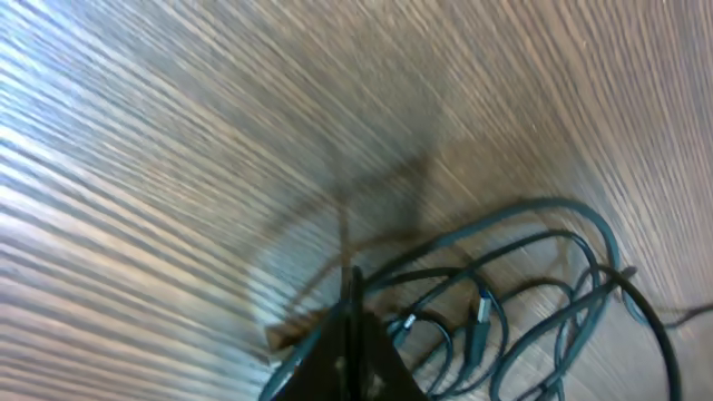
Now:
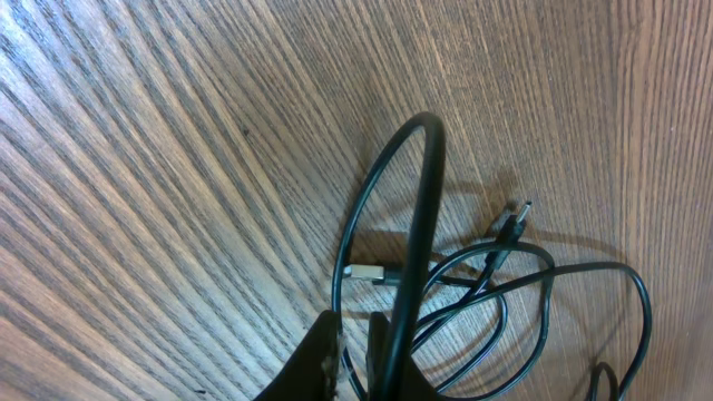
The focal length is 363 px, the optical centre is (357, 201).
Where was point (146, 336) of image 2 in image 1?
out of view
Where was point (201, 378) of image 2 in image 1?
out of view
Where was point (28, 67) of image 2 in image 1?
out of view
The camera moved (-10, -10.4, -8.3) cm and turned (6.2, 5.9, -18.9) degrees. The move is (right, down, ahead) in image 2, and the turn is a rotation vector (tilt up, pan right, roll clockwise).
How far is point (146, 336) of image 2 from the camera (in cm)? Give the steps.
Same point in image 1: out of view, so can't triangulate
Estimated depth: about 13.3 cm
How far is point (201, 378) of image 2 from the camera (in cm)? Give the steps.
Same point in image 1: out of view, so can't triangulate
Estimated depth: about 15.0 cm
